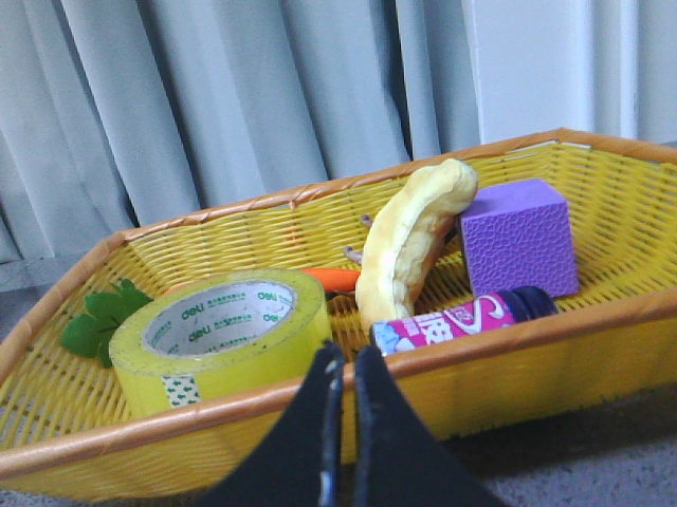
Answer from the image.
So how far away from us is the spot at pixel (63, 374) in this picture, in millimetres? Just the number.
281

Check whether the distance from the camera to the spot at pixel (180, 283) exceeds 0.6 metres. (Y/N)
N

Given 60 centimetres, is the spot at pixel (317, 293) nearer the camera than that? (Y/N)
Y

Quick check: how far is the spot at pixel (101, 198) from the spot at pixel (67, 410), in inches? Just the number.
15.5

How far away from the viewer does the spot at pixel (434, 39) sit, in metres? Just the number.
0.590

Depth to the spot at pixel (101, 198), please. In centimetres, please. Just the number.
60.3

